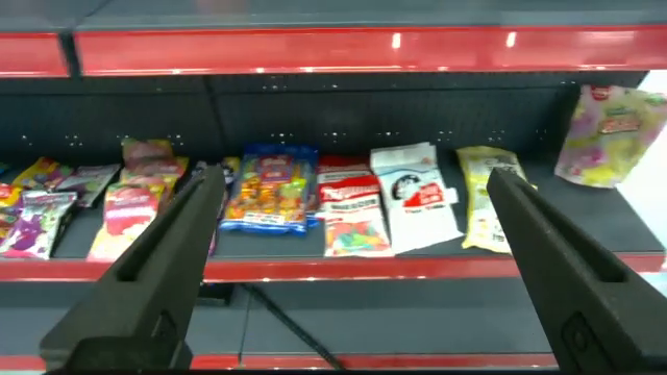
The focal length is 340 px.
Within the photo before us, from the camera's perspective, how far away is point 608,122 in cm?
67.7

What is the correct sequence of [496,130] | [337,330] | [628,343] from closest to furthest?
[628,343] → [496,130] → [337,330]

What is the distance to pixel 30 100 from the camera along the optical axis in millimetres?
704

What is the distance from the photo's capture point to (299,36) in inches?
12.42

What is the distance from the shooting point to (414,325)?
0.933m

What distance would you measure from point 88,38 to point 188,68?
9.8 centimetres

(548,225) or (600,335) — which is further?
(548,225)

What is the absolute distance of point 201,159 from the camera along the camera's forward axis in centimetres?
79.5

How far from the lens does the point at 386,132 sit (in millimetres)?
772

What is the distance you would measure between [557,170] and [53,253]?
1.046 meters

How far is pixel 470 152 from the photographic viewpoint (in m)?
0.788

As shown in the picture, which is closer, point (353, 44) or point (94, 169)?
point (353, 44)

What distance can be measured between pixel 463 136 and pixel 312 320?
615mm

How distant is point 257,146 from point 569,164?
2.233 ft

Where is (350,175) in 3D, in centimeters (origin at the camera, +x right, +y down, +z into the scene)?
(3.5, -4.2, 72.7)

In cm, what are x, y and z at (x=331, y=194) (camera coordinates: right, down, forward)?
(-0.5, -0.2, 66.7)

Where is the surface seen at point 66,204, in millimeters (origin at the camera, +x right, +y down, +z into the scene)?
(-537, 18, 679)

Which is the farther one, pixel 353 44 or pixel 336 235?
pixel 336 235

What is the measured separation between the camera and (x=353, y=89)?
2.259 feet

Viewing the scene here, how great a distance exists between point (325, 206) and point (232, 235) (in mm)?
183

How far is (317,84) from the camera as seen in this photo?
2.236 ft

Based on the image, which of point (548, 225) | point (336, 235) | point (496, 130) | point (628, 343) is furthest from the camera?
point (496, 130)

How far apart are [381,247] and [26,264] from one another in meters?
0.660
